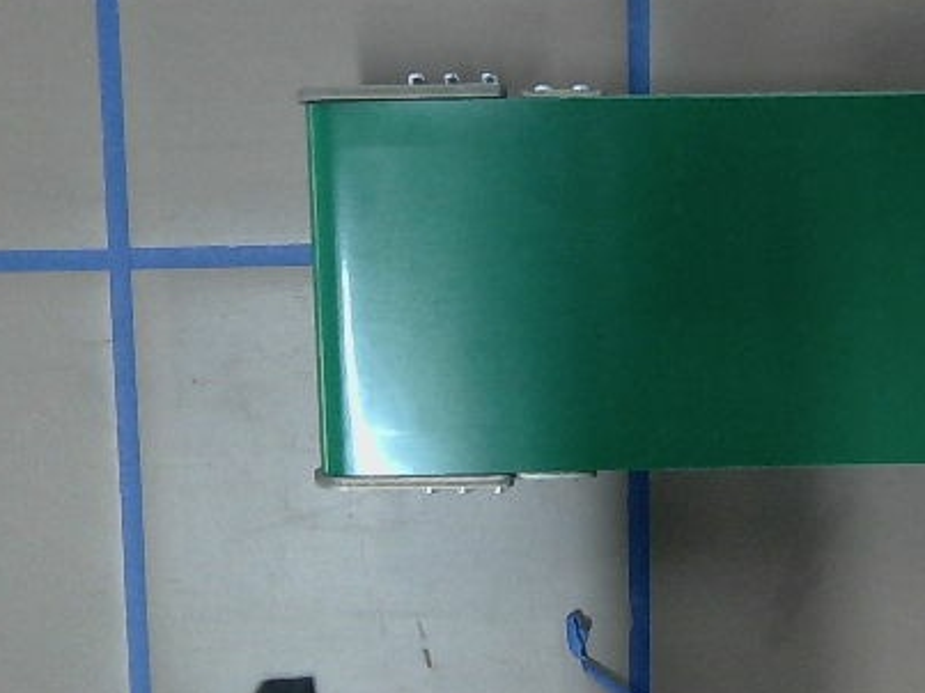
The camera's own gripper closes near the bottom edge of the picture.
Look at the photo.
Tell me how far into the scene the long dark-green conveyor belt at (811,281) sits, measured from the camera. The camera is 420 millimeters from the long dark-green conveyor belt at (811,281).
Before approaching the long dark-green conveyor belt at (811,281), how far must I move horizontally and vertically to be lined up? Jog 84 millimeters right and 39 millimeters up.
